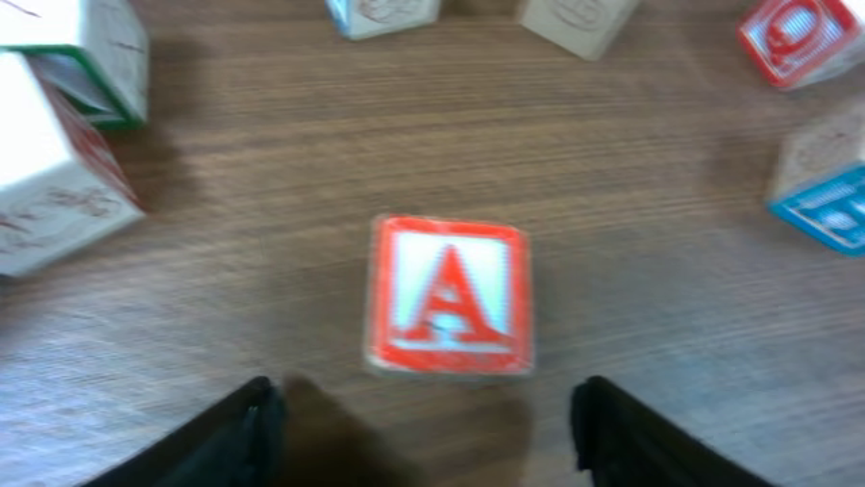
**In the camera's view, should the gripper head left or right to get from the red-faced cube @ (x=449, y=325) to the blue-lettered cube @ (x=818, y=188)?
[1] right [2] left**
[1]

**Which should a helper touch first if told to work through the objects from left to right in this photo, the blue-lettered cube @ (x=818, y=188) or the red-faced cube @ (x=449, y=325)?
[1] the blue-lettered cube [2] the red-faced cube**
[2]

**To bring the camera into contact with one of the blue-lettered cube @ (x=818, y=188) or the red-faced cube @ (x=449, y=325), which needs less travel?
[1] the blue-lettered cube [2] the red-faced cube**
[2]

